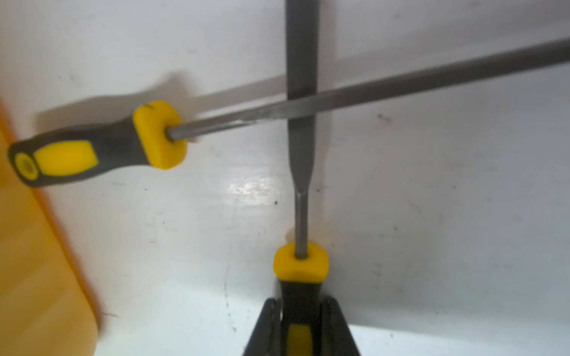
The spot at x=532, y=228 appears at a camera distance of 2.5 inches.
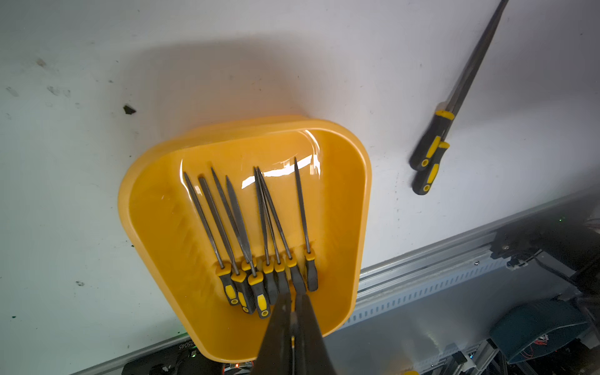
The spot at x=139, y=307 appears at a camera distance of 9.9 inches.
